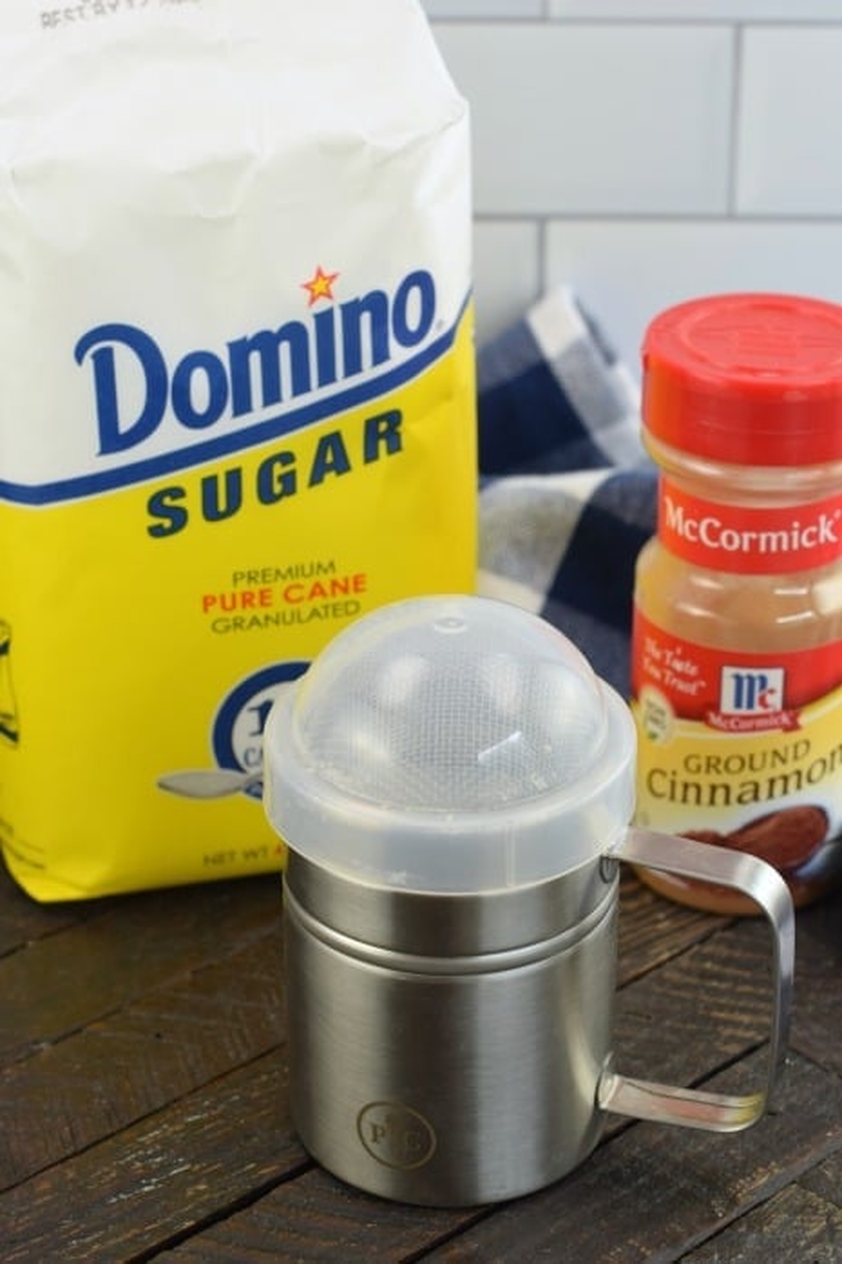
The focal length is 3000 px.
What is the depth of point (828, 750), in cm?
69.1
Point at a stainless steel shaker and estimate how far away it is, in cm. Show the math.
Location: (466, 902)
Endpoints: (433, 598), (498, 1196)
Size in the image = √((498 − 433)² + (1196 − 598)²) = 602 px
Physical size ≈ 11.9 cm
Depth = focal length × physical size / size in the image = 3000 × 11.9 / 602 = 59.3 cm
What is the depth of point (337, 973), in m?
0.596
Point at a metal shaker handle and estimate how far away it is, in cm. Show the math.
Location: (783, 982)
Endpoints: (696, 1127), (725, 848)
Size in the image = √((725 − 696)² + (1127 − 848)²) = 281 px
Physical size ≈ 5.5 cm
Depth = focal length × physical size / size in the image = 3000 × 5.5 / 281 = 58.7 cm
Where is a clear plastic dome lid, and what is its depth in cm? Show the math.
Location: (449, 752)
Endpoints: (265, 748), (631, 752)
Size in the image = √((631 − 265)² + (752 − 748)²) = 366 px
Physical size ≈ 7.2 cm
Depth = focal length × physical size / size in the image = 3000 × 7.2 / 366 = 59.0 cm
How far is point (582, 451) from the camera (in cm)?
82.8
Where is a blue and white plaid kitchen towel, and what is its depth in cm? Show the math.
Location: (562, 478)
Endpoints: (544, 297), (609, 681)
Size in the image = √((609 − 544)² + (681 − 297)²) = 389 px
Physical size ≈ 10.4 cm
Depth = focal length × physical size / size in the image = 3000 × 10.4 / 389 = 80.2 cm
